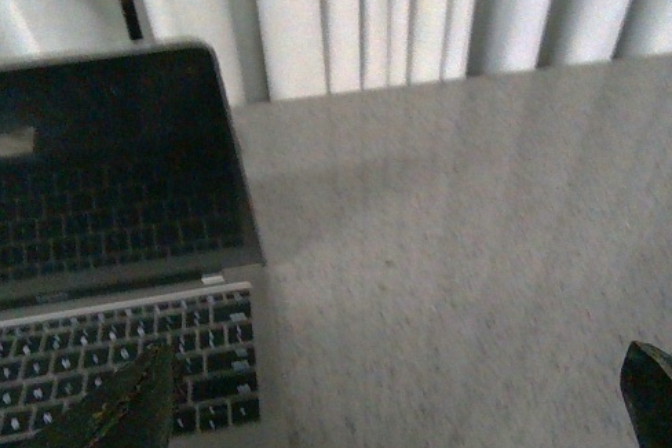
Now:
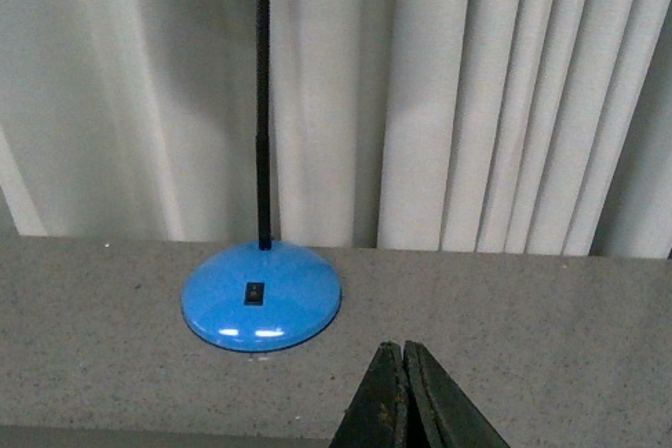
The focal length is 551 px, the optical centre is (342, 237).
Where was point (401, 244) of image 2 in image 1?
[292, 92]
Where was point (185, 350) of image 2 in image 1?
hidden
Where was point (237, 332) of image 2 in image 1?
hidden
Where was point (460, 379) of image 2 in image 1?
[357, 201]
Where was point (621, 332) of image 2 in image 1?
[494, 138]
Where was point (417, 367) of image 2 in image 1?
on the gripper
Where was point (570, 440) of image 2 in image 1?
[452, 231]
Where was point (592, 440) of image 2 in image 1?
[470, 227]
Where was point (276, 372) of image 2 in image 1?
hidden
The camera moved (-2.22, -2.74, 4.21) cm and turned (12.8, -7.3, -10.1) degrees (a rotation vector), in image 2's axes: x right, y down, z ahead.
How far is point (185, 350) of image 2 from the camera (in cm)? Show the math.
Same point in image 1: hidden, so can't triangulate
Depth by eye ≈ 43.8 cm
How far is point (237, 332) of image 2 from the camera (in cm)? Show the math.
Same point in image 1: hidden, so can't triangulate
Depth by eye ≈ 43.6 cm
